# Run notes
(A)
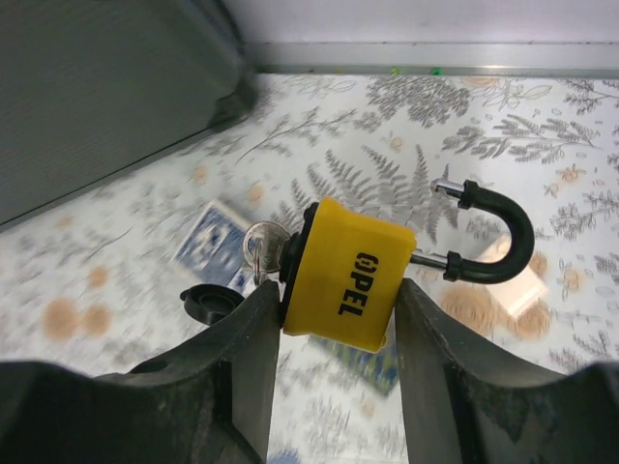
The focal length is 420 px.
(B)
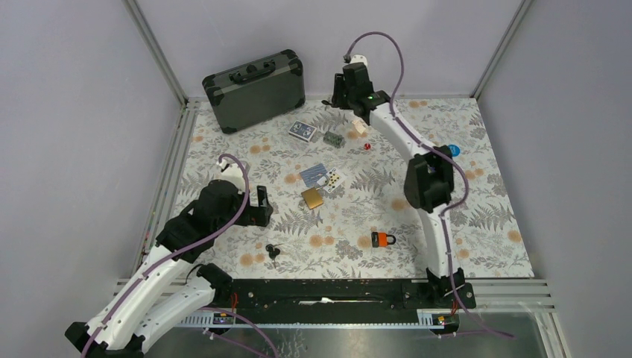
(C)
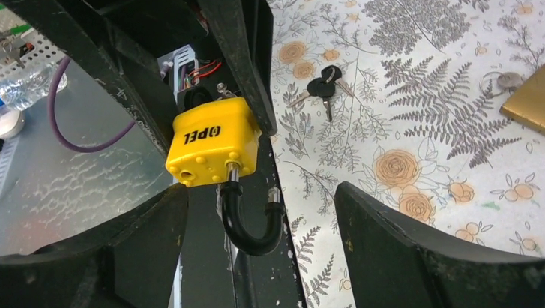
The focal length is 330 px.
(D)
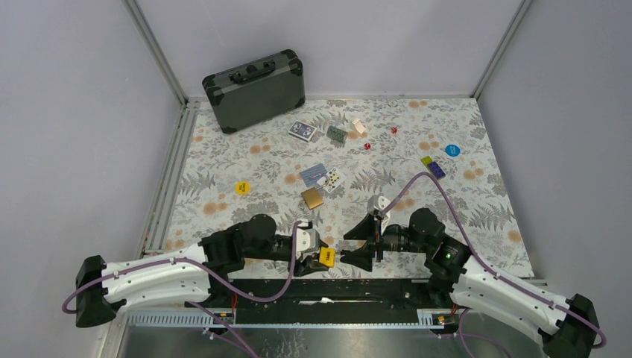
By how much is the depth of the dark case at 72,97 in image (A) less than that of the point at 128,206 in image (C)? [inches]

5.0 in

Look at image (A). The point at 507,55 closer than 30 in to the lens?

yep

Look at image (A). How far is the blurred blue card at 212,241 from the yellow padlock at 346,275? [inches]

9.0 in

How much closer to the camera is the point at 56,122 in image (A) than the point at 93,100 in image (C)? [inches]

10.0 in

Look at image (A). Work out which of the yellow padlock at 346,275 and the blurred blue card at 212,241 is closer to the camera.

the yellow padlock

